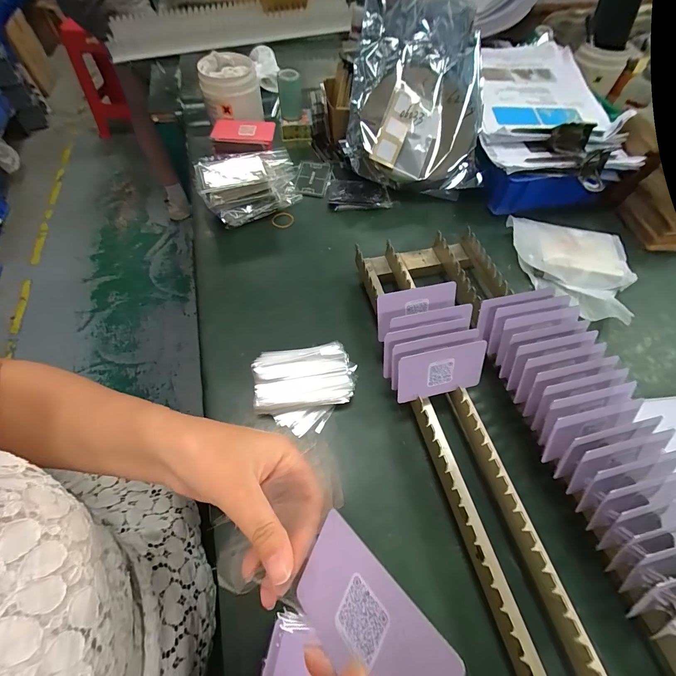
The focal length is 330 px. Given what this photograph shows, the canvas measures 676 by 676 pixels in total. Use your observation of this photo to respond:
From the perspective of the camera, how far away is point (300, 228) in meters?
0.483

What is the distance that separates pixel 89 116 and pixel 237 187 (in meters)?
2.361

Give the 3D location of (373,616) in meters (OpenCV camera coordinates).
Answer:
(0.016, 0.124, 0.145)

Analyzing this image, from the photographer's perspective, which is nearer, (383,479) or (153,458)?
(153,458)

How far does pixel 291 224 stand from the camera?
0.489 metres

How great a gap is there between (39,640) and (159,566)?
179 millimetres

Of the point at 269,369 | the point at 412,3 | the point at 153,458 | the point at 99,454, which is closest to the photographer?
the point at 153,458

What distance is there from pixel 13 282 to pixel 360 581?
184.1 cm

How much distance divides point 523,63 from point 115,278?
1.523 meters

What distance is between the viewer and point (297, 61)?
72.5cm

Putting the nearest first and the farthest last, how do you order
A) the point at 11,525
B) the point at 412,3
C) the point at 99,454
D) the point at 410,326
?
the point at 11,525 → the point at 99,454 → the point at 410,326 → the point at 412,3

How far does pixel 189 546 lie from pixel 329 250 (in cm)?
40.2

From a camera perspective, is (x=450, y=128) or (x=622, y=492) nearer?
(x=622, y=492)

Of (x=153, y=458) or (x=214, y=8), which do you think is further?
(x=214, y=8)

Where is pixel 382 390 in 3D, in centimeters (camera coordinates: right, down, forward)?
(5.0, 6.0, 36.7)

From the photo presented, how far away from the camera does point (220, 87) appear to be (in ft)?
1.652

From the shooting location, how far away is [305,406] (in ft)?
1.102

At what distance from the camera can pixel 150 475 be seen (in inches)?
9.17

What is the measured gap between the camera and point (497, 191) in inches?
19.38

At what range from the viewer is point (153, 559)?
32.1 cm

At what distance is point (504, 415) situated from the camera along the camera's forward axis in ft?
1.141

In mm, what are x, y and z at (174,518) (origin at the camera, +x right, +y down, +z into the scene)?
(-184, 202, 365)

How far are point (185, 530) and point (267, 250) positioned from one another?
0.359m
